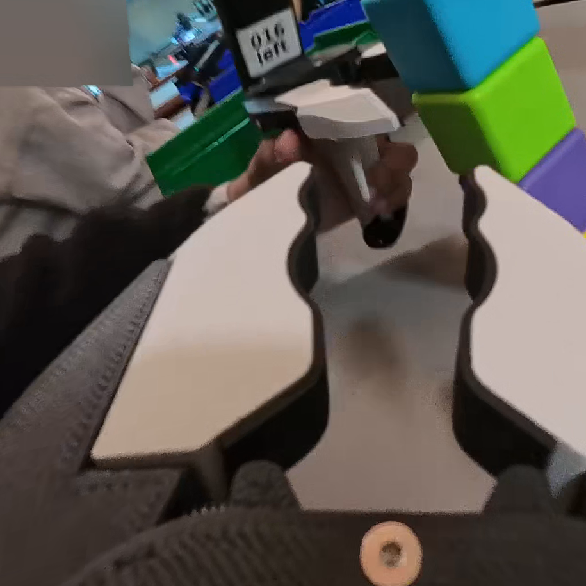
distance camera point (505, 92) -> The estimated depth of point (505, 92) from the camera is 15.8 centimetres.
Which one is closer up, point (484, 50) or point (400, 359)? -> From the camera's viewpoint, the closer of point (484, 50) and point (400, 359) is point (484, 50).
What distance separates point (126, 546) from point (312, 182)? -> Point (126, 546) and point (312, 182) are 8.1 centimetres apart.
